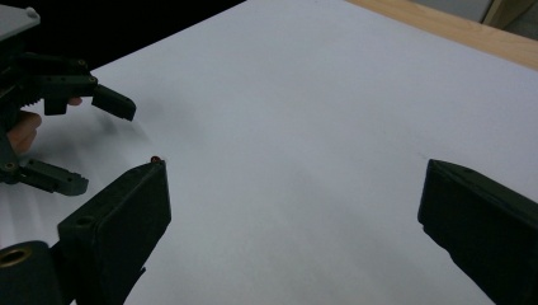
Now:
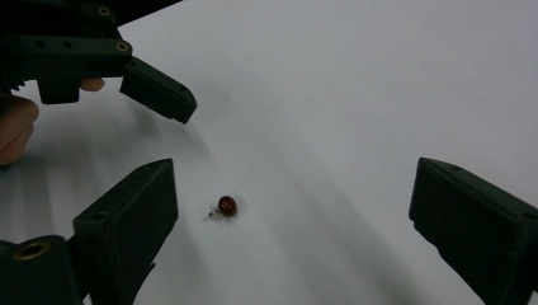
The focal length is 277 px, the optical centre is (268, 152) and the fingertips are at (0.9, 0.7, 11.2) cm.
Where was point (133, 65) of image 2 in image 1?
[99, 88]
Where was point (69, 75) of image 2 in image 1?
[62, 95]
